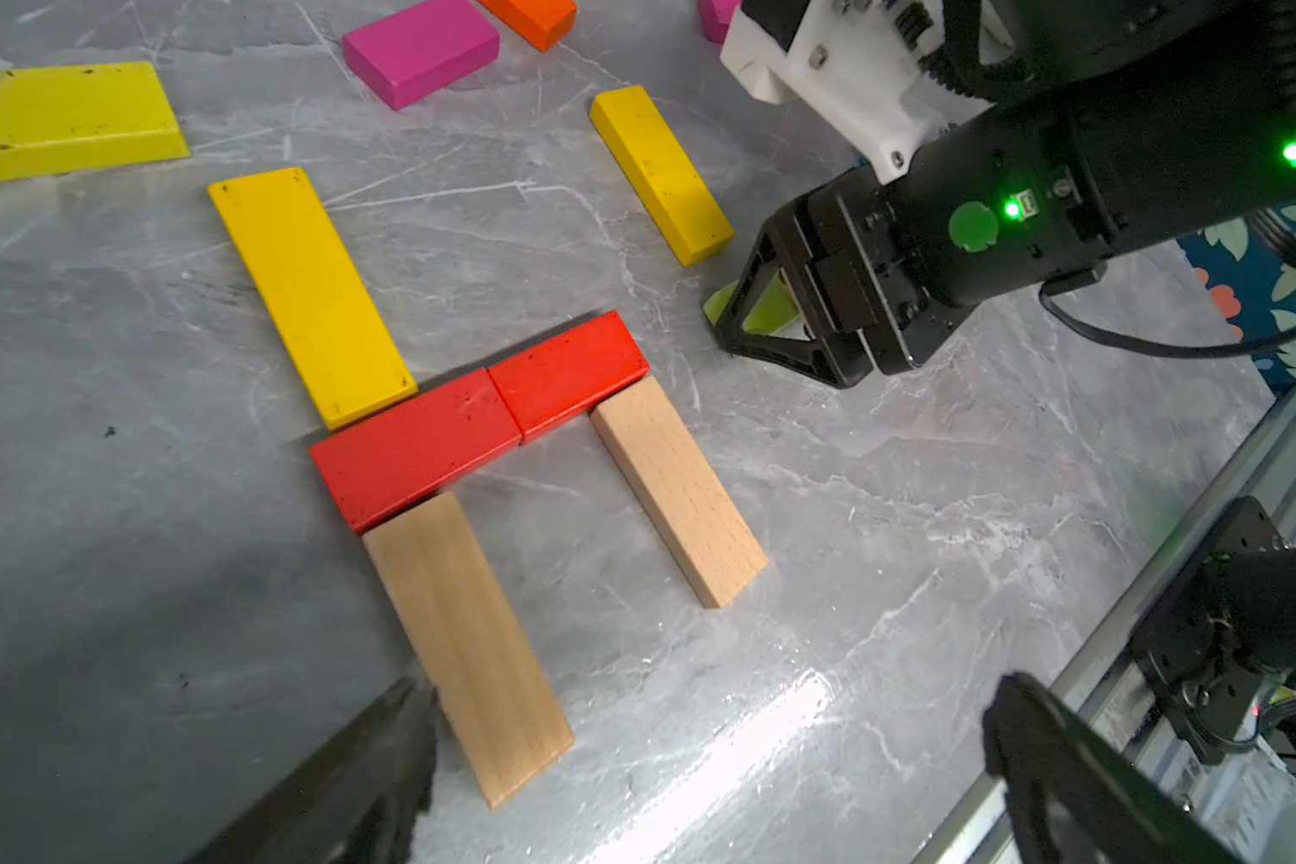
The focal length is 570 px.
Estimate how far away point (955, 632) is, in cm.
28.4
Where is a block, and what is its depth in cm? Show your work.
Pixel: (64, 117)
Opposite edges: (50, 67), (63, 172)
Apparent size = sqrt((63 - 50)^2 + (172 - 67)^2) = 106 px
True size: about 3.3 cm
Depth = focal length * true size / apparent size = 570 * 3.3 / 106 = 17.7 cm
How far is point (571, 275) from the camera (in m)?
0.260
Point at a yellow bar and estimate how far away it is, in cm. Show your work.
Pixel: (648, 152)
Opposite edges: (610, 91), (711, 254)
Apparent size = sqrt((711 - 610)^2 + (254 - 91)^2) = 192 px
True size: about 9.3 cm
Depth = focal length * true size / apparent size = 570 * 9.3 / 192 = 27.6 cm
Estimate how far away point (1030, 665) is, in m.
0.298
